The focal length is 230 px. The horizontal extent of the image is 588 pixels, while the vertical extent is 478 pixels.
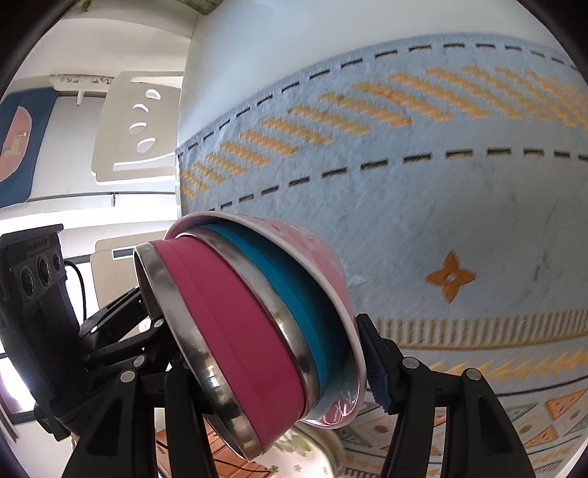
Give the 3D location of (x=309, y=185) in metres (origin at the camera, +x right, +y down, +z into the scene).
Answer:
(0.012, -0.067, 0.195)

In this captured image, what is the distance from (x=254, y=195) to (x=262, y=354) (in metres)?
0.192

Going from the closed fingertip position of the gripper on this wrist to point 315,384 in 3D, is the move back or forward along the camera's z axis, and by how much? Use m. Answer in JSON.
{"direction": "back", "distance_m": 0.041}

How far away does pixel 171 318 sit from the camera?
6.8 cm

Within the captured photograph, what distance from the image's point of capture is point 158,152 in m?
0.425

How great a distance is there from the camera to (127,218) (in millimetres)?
797

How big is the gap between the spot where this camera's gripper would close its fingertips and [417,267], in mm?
97

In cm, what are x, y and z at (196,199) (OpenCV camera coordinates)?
(-14.6, -8.8, 30.2)

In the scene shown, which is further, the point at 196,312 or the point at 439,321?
the point at 439,321

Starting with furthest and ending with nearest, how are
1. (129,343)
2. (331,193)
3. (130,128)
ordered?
(130,128)
(331,193)
(129,343)

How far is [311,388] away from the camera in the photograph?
8.7 centimetres

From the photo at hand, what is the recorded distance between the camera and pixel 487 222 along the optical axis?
11.6 centimetres

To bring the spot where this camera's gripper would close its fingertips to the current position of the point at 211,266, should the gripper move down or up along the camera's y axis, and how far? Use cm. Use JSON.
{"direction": "up", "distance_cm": 3.4}

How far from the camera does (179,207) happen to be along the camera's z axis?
334mm

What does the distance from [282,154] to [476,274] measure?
0.659ft

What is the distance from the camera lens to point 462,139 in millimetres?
115

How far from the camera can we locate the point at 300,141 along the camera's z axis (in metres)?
0.193

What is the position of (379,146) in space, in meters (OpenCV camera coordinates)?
(0.066, -0.089, 0.154)

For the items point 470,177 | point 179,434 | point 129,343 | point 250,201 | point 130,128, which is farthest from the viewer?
point 130,128

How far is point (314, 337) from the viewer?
0.089 m

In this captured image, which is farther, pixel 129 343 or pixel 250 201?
pixel 250 201

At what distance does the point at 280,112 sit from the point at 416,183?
154mm

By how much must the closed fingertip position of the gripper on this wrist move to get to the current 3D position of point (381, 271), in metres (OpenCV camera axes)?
(0.065, -0.028, 0.040)

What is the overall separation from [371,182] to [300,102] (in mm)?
112

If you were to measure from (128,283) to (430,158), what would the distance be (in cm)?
56.5

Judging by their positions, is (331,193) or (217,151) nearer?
(331,193)

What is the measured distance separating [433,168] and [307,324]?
140mm
